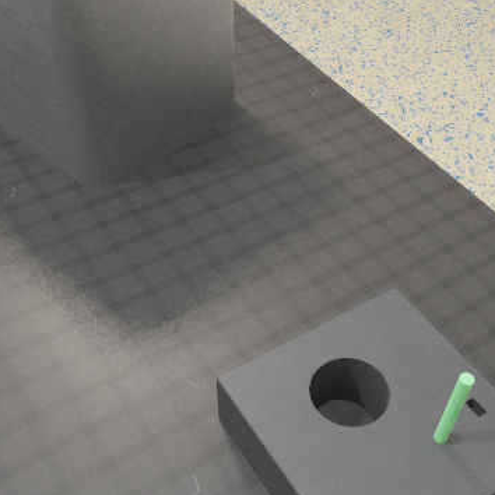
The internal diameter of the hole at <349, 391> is 3.4 cm.
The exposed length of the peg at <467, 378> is 4.2 cm.
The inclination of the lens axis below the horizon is 45°.
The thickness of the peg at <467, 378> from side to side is 0.5 cm.
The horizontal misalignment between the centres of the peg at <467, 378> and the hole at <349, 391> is 4.1 cm.
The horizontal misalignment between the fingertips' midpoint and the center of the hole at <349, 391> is 10.5 cm.
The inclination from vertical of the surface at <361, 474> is 90°.
